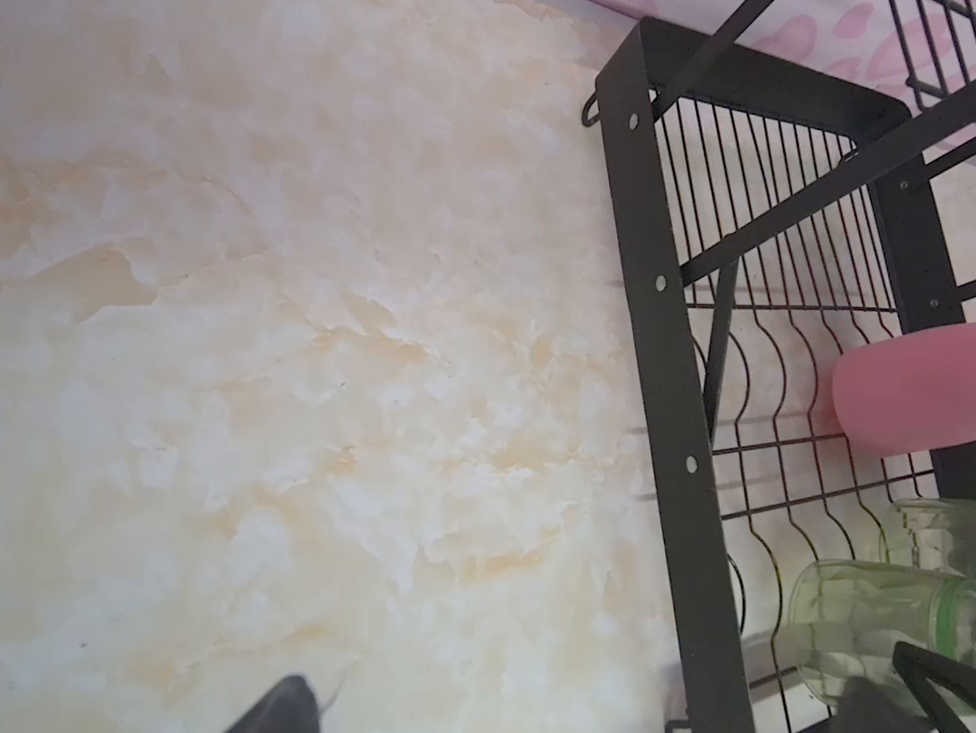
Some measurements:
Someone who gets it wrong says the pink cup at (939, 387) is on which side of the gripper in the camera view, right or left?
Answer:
left
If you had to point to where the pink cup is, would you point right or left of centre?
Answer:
right
